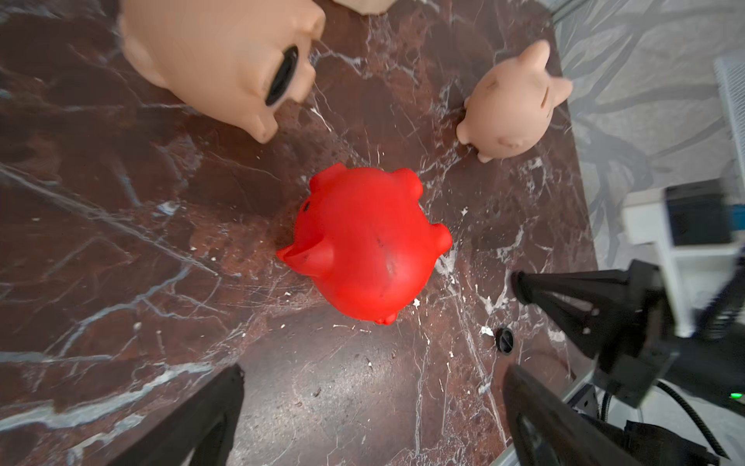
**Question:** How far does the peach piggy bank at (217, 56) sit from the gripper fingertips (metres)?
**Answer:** 0.174 m

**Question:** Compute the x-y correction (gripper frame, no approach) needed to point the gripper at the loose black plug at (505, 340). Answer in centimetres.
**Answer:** right 19.2 cm, then down 20.9 cm

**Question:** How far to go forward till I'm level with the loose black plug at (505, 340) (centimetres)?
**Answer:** 20.4 cm

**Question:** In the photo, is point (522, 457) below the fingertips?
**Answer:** yes

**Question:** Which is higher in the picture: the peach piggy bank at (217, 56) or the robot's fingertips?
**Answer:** the peach piggy bank at (217, 56)

